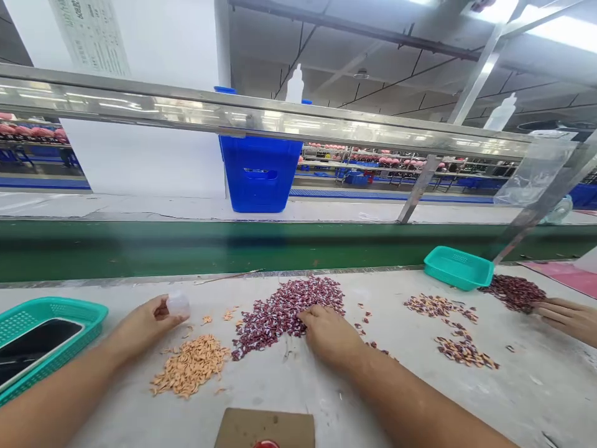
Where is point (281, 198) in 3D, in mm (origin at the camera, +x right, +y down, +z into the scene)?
(-89, -165, 972)

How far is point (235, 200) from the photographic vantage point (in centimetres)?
92.1

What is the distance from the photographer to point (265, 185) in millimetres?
899

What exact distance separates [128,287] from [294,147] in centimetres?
81.4

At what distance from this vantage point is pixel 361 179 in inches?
229.63

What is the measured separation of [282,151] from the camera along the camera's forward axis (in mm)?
809

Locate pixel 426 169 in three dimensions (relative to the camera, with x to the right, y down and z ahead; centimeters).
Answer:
(59.1, -33.5, 95.4)

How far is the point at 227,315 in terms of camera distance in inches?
15.69

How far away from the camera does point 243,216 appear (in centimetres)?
92.3

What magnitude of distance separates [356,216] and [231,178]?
685 millimetres

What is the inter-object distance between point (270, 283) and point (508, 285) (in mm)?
721

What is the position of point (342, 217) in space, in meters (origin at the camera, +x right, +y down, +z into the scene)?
(0.223, -0.044, 1.046)

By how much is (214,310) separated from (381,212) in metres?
1.08

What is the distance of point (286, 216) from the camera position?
97.2 centimetres

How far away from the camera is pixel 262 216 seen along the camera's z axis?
946 mm

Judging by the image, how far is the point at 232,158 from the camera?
80.2 centimetres
